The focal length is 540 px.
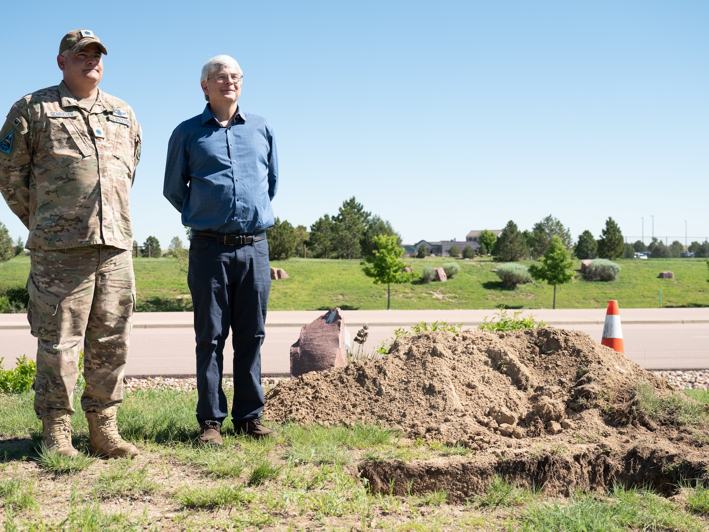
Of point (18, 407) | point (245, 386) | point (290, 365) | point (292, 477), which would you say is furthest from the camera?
point (290, 365)

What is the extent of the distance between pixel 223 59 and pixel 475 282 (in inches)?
994

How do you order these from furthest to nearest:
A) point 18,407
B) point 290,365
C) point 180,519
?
point 290,365 → point 18,407 → point 180,519

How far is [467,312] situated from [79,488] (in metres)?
15.7

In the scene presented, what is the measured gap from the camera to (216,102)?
3.82 meters

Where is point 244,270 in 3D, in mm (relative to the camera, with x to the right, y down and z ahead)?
(-766, 34, 3770)

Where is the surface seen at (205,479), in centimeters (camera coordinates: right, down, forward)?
(-86, 123, 314)

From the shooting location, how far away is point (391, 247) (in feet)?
73.6

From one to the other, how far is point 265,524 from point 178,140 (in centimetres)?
258

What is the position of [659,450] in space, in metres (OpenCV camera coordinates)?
(2.02, 1.22, 3.58)

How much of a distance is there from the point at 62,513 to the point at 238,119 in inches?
105

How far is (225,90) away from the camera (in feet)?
12.3

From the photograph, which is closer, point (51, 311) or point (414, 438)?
point (51, 311)

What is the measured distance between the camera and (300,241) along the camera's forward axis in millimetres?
51329

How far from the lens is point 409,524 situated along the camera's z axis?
8.91ft

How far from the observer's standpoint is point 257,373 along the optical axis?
3.99m

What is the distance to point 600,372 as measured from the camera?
453cm

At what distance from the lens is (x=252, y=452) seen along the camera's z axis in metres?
3.48

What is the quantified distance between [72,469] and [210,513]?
3.44 feet

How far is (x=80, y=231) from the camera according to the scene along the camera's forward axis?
131 inches

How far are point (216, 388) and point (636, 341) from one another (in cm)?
1005

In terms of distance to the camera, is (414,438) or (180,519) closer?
(180,519)

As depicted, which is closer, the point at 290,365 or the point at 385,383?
the point at 385,383
